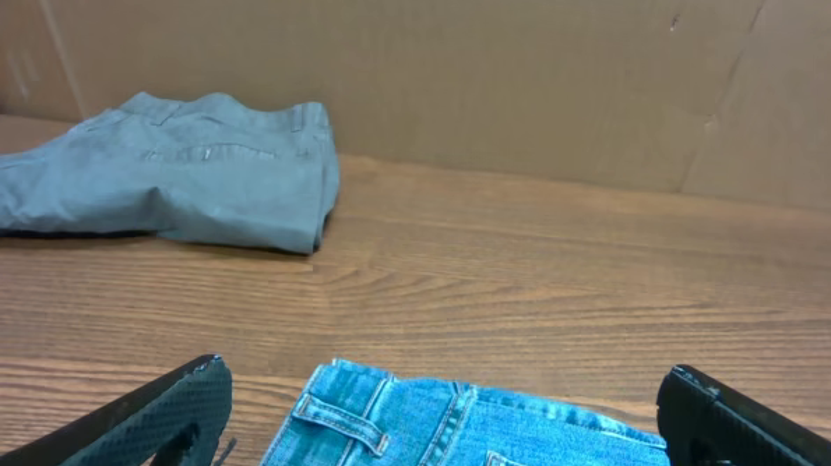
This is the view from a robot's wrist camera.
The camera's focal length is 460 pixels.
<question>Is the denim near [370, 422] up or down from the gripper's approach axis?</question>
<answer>down</answer>
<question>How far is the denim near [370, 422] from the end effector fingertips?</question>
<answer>19.1 centimeters</answer>
